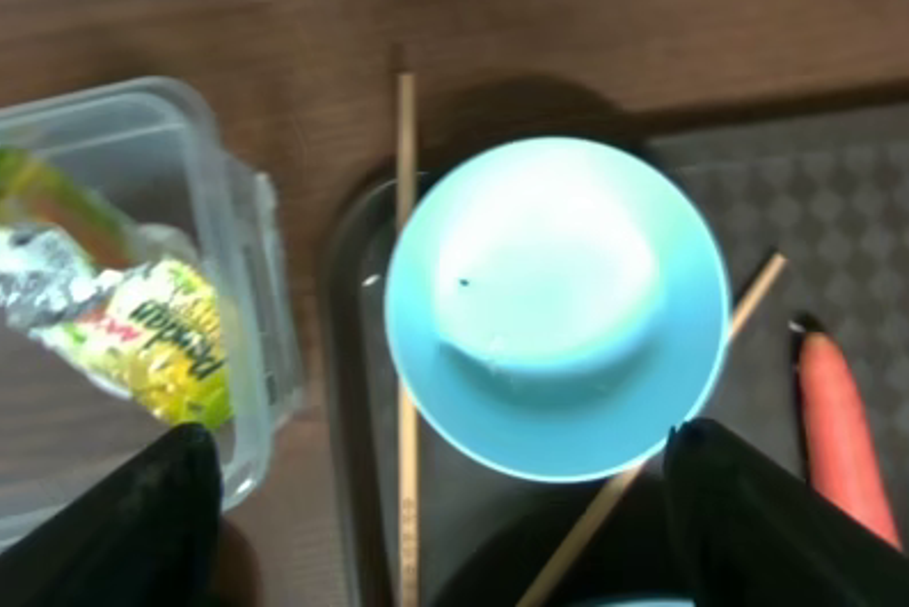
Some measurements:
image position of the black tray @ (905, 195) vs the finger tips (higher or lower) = higher
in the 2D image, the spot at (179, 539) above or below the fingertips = below
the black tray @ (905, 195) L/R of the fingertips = right
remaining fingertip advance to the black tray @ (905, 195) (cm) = 20.3
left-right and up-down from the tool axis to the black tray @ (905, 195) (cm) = 19.0 to the right, 6.1 down
